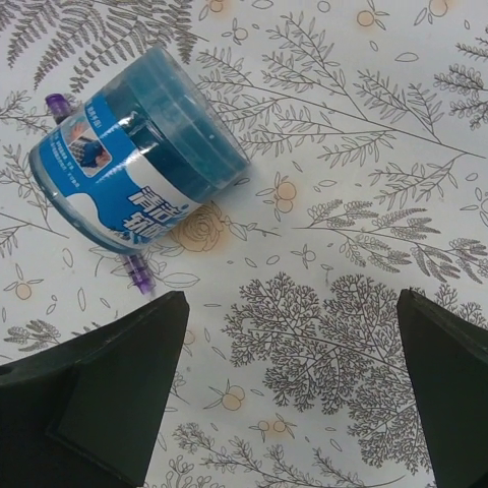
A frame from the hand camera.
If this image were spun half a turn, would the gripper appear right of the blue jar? No.
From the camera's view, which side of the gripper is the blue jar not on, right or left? Right.
